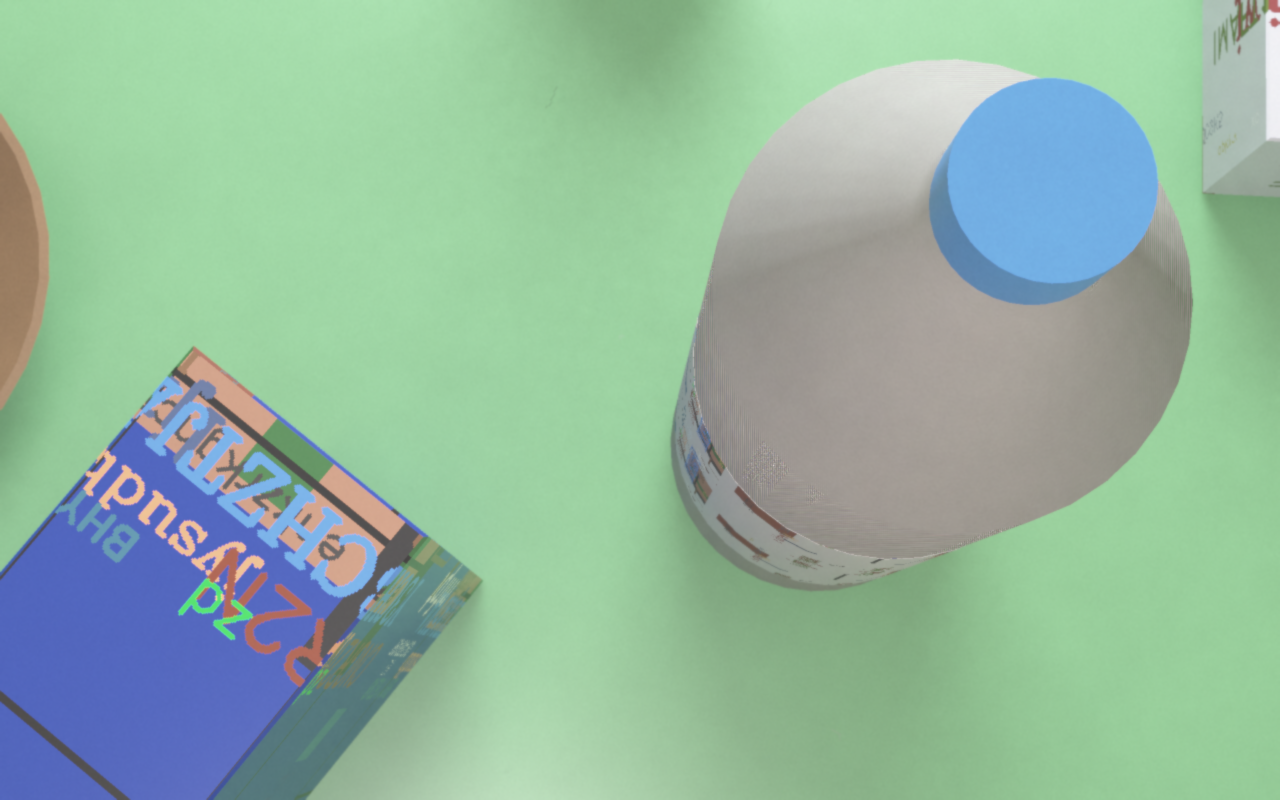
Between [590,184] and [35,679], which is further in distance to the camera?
[590,184]

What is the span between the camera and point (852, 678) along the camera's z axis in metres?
0.568

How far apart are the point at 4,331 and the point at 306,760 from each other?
16.9 centimetres

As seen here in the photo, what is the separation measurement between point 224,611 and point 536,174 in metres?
0.234

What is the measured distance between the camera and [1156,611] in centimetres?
57.2

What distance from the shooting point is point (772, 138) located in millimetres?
350

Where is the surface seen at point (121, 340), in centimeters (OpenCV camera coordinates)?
(-15.8, -1.8, 57.9)

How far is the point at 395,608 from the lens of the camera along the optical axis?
429 mm

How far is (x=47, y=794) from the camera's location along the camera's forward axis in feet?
1.260

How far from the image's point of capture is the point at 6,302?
56.4 centimetres

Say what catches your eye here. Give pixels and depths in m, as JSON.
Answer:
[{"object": "bottle", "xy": [927, 323], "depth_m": 0.300}]

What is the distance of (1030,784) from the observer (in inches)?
22.21

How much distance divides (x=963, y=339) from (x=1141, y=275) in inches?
1.41

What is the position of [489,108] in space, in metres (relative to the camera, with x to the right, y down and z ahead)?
(-0.047, -0.091, 0.591)

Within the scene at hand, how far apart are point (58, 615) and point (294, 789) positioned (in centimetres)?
13.8

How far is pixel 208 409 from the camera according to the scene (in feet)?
1.299

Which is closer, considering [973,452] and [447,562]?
[973,452]

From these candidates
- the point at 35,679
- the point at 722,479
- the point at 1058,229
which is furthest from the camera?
the point at 722,479
